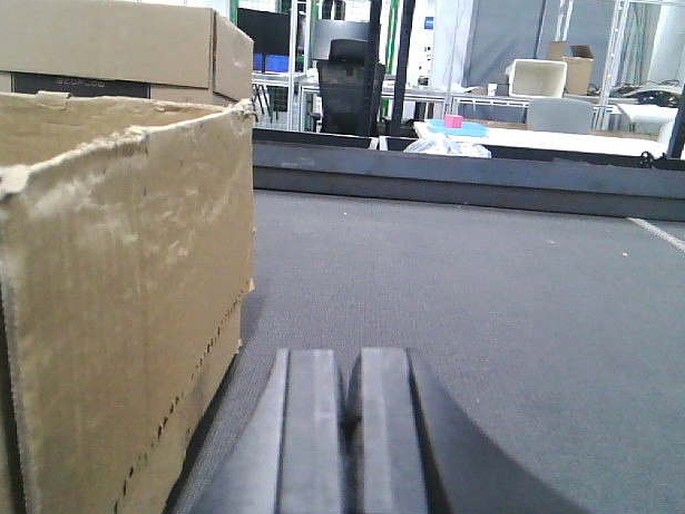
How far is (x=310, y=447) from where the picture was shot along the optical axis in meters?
0.083

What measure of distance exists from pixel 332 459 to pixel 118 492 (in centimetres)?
18.2

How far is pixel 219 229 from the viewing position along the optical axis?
0.346 metres

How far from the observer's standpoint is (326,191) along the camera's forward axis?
1.065 meters

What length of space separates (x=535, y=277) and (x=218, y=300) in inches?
17.44

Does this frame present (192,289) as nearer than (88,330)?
No

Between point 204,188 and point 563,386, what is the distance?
330mm

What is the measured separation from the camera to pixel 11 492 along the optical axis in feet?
0.531

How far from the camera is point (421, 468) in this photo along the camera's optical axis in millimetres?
80

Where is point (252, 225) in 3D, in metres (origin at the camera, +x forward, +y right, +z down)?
(0.462, -0.076, -0.026)

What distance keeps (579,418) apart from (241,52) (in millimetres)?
897

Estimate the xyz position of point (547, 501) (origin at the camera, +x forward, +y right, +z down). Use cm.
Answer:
(6.9, 2.5, 3.0)

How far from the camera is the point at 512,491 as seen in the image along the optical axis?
0.070m

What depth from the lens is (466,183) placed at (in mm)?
1079

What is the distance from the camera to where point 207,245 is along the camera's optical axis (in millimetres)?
320

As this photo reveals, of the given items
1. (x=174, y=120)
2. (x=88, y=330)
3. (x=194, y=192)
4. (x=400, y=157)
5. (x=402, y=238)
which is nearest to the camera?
(x=88, y=330)

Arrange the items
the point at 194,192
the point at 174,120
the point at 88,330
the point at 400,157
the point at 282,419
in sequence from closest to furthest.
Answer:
the point at 282,419
the point at 88,330
the point at 194,192
the point at 174,120
the point at 400,157

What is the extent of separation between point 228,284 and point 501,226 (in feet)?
1.920

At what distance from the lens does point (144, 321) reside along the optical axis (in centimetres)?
23.6

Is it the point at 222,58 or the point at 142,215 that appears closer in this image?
the point at 142,215

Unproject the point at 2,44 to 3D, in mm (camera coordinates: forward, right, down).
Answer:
(938, -579, -364)

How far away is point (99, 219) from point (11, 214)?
46 mm
